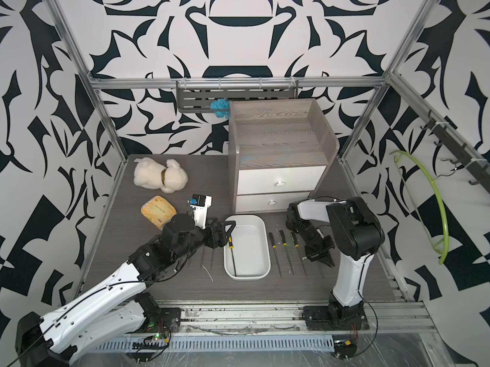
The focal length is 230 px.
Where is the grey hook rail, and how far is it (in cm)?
(471, 157), 60.3 cm
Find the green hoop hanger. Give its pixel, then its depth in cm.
(398, 153), 85.5 cm
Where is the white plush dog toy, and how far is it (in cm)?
(148, 174), 99.9 cm
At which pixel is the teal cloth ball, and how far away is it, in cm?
(221, 107), 92.1 cm
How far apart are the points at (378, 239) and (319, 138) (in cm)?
39.5
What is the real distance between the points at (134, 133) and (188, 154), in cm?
28.8
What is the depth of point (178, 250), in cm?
53.9
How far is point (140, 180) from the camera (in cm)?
100.7
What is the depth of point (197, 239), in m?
0.599
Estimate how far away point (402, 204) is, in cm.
88.0
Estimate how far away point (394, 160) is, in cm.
87.8
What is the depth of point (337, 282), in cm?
65.4
